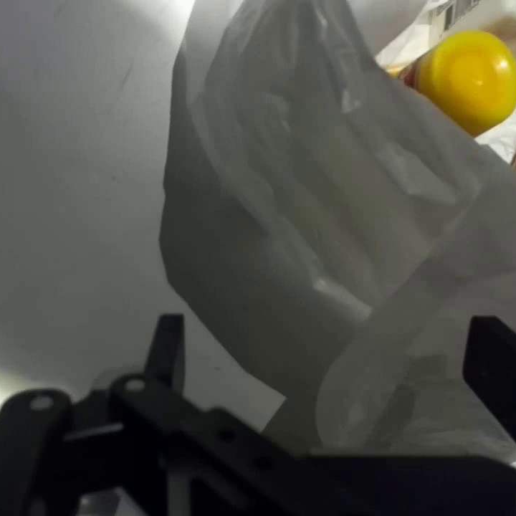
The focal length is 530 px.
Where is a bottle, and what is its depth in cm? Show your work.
Position in the image: (463, 74)
Opposite edges: (434, 48), (514, 109)
Size in the image = √((514 − 434)² + (109 − 48)²) = 101 px
Real size ≈ 3.5 cm
Distance from the camera = focal length × real size / size in the image = 530 × 3.5 / 101 = 18.4 cm
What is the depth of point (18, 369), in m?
0.203
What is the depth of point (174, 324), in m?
0.146
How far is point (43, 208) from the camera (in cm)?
20.8
